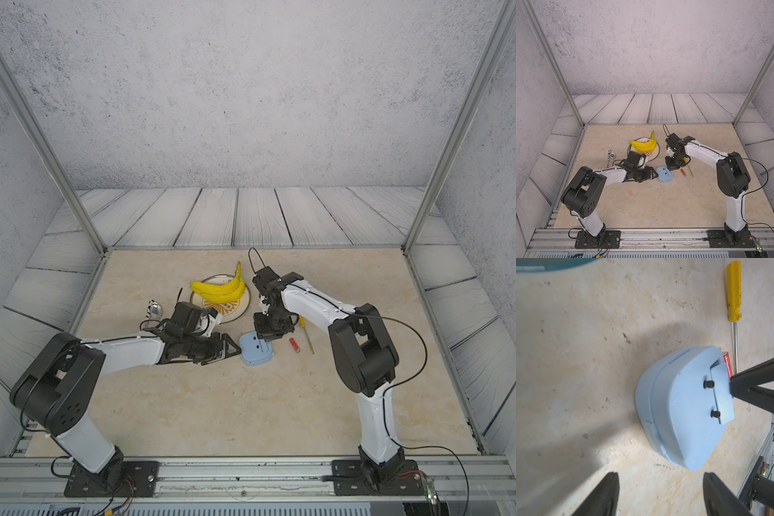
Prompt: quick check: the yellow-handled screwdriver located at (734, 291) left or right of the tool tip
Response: right

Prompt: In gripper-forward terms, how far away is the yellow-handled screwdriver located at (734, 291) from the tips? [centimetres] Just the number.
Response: 17.2

